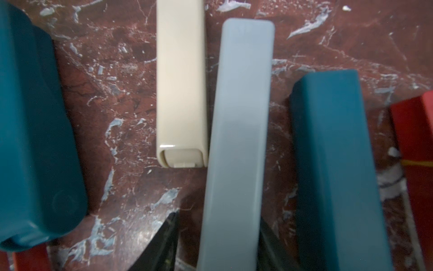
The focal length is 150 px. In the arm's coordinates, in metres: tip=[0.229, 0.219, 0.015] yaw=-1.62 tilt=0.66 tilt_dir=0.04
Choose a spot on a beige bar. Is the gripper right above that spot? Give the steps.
Beige bar: pixel (182, 82)
Going straight down, the gripper lands at: (214, 220)
Error right in the picture ≈ -0.015 m
Error up in the picture ≈ 0.071 m
Picture right, in the arm's axes = (cos(yaw), sin(yaw)) = (cos(-1.62), sin(-1.62)) = (-0.049, -0.999)
Picture up, in the arm's axes = (-sin(yaw), cos(yaw)) = (0.999, -0.049)
Move = error right × picture right + error up × picture up = -0.015 × (-0.049, -0.999) + 0.071 × (0.999, -0.049) = (0.072, 0.012) m
Goal = tip + move = (0.229, 0.219) + (0.072, 0.012) = (0.301, 0.231) m
Length of the move = √(0.072² + 0.012²) = 0.073 m
Lined up (within 0.02 m)? 0.073 ≥ 0.02, so no
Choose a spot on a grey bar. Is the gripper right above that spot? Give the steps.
Grey bar: pixel (237, 140)
Going straight down, the gripper lands at: (214, 220)
Error right in the picture ≈ 0.013 m
Error up in the picture ≈ 0.043 m
Picture right, in the arm's axes = (cos(yaw), sin(yaw)) = (cos(-1.62), sin(-1.62)) = (-0.049, -0.999)
Picture up, in the arm's axes = (-sin(yaw), cos(yaw)) = (0.999, -0.049)
Move = error right × picture right + error up × picture up = 0.013 × (-0.049, -0.999) + 0.043 × (0.999, -0.049) = (0.042, -0.015) m
Goal = tip + move = (0.229, 0.219) + (0.042, -0.015) = (0.271, 0.204) m
Length of the move = √(0.042² + (-0.015)²) = 0.045 m
Lined up (within 0.02 m)? 0.045 ≥ 0.02, so no
